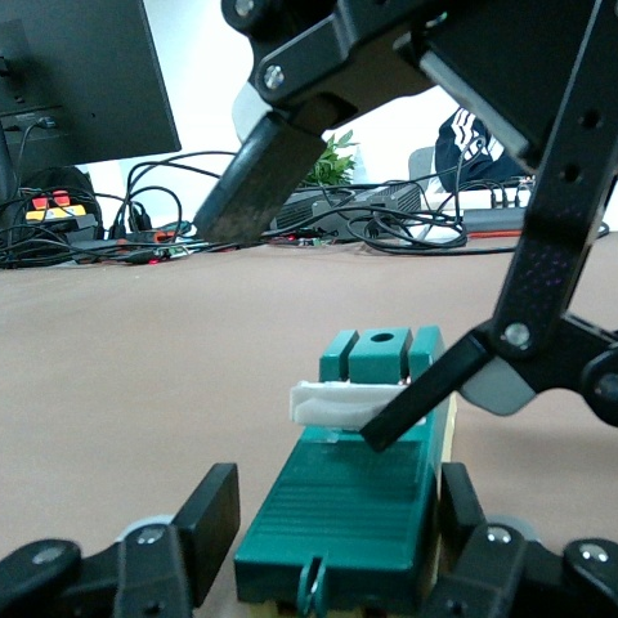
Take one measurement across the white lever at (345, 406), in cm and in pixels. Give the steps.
True span ≈ 1.4 cm
Edges: (345, 430), (347, 381)
Span in pixels = √((347 − 345)² + (430 − 381)²) = 49 px
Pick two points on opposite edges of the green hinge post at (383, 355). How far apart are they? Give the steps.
True span ≈ 2.0 cm
Edges: (348, 355), (407, 355)
Span in pixels = 407 − 348 = 59 px
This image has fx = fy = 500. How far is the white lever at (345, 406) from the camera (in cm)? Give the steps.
Depth = focal length × true span / span in pixels = 500 × 1.4 / 49 = 14.3 cm
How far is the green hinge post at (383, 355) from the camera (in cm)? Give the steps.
Depth = focal length × true span / span in pixels = 500 × 2.0 / 59 = 16.9 cm
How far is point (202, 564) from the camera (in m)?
0.122
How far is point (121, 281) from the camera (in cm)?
58.0
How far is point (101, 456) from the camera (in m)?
0.220
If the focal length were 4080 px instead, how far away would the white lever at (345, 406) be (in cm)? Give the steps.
Depth = focal length × true span / span in pixels = 4080 × 1.4 / 49 = 116.6 cm
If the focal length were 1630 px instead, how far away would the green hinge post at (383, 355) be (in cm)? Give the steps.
Depth = focal length × true span / span in pixels = 1630 × 2.0 / 59 = 55.3 cm
